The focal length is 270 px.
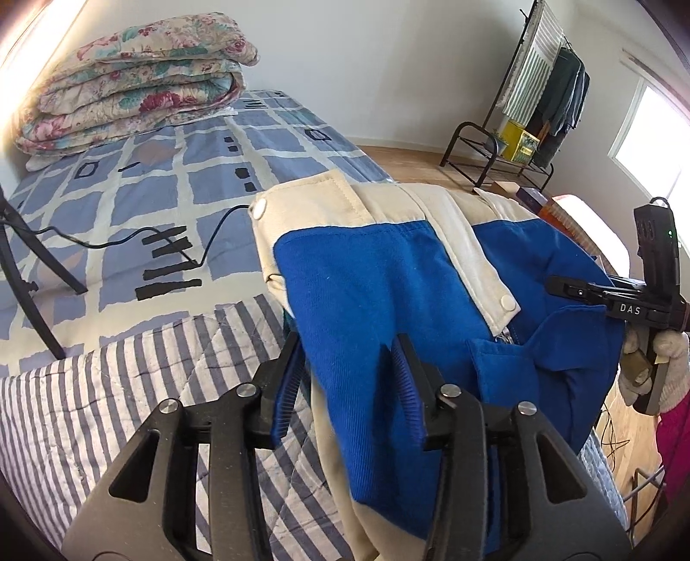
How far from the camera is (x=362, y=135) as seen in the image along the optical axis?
1452mm

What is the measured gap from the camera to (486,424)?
2.40 inches

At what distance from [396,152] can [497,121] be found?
920 mm

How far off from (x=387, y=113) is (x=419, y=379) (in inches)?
66.02

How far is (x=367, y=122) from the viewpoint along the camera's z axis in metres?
1.396

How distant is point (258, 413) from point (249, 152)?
1.800 ft

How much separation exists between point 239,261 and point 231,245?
0.031 metres

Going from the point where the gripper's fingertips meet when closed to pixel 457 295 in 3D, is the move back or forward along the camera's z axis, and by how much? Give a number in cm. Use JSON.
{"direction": "forward", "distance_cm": 2.7}

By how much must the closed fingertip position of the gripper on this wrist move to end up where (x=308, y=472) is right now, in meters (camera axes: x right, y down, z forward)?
(-0.030, 0.124, 0.036)

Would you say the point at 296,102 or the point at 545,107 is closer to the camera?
the point at 296,102

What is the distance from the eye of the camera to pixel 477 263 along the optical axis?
0.181 metres

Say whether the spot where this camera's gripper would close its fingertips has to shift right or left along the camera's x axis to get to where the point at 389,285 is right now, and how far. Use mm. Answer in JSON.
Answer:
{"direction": "right", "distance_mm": 23}

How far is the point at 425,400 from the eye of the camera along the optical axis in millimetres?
70

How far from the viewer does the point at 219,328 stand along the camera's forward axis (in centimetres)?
22.8

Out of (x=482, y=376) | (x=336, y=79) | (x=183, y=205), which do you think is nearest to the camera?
(x=482, y=376)

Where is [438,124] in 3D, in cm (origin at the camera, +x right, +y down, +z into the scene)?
(67.9, -108.9, 164.1)

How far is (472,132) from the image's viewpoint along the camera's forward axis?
1581mm

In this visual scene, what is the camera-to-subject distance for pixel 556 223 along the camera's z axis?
1.202 meters

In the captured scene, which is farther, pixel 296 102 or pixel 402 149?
pixel 402 149

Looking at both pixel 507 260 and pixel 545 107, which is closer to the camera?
pixel 507 260

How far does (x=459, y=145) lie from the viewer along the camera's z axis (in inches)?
69.07

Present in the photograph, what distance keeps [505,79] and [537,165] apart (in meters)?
1.096

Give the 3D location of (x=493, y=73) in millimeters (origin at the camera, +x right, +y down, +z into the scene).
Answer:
(1145, -1558, 1382)

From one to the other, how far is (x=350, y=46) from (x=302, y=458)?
1.496 m

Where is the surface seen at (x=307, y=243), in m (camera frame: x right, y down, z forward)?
(-0.019, -0.015, 0.129)

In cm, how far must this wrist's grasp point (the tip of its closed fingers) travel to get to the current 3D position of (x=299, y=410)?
11.4

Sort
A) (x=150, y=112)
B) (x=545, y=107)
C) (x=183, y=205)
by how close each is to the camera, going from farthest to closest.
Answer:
(x=545, y=107) > (x=150, y=112) > (x=183, y=205)
